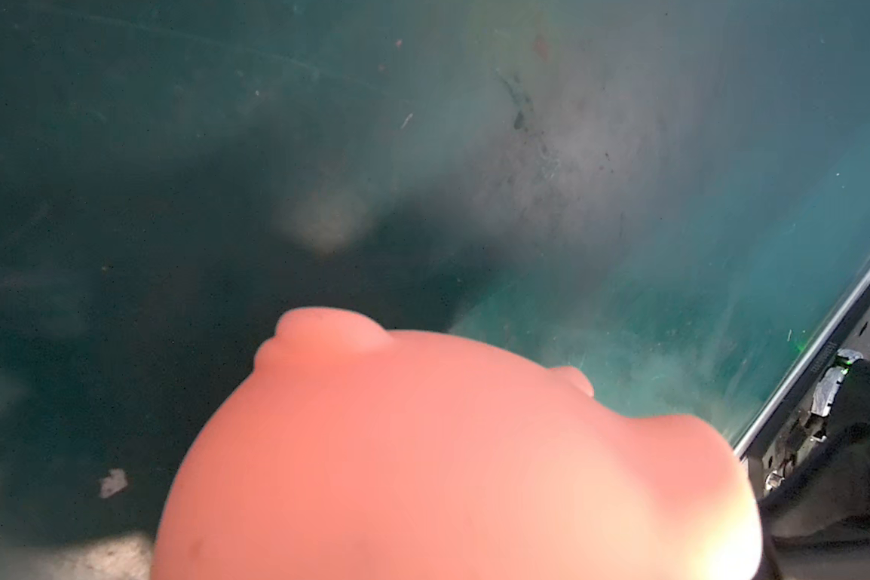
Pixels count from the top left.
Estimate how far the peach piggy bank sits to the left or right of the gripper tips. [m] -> 0.004 to the right
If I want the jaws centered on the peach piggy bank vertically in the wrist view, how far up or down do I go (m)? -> 0.023 up
